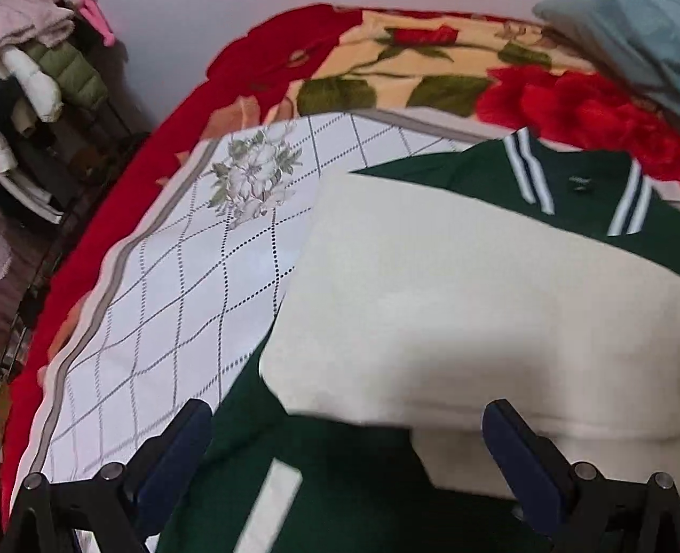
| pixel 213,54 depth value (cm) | 95.6 |
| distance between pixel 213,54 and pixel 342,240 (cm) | 114.5 |
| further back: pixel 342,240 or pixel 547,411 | pixel 342,240 |
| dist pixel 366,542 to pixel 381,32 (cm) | 82.8 |
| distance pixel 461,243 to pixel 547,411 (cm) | 15.8 |
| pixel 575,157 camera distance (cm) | 31.2 |
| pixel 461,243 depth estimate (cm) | 27.3 |
